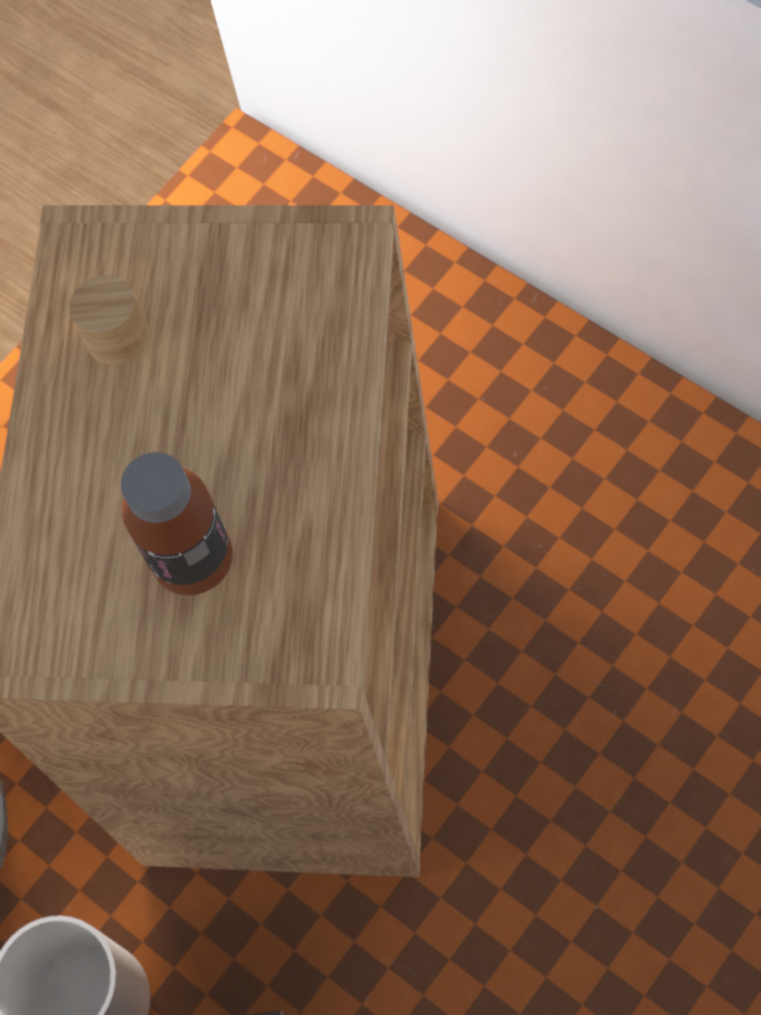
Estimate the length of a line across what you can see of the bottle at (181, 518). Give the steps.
Physical span: about 4.1 cm
Endpoints: (134, 542), (213, 503)
Span in the image = sqrt((213 - 134)^2 + (542 - 503)^2) = 88 px
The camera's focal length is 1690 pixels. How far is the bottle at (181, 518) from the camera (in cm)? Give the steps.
Distance from the camera = focal length * physical span / span in the image = 1690 * 4.1 / 88 = 78.7 cm
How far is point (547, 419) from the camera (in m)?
1.322
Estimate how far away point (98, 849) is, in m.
1.218
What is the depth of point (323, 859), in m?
1.154
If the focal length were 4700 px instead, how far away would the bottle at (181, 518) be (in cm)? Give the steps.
Distance from the camera = focal length * physical span / span in the image = 4700 * 4.1 / 88 = 219.0 cm
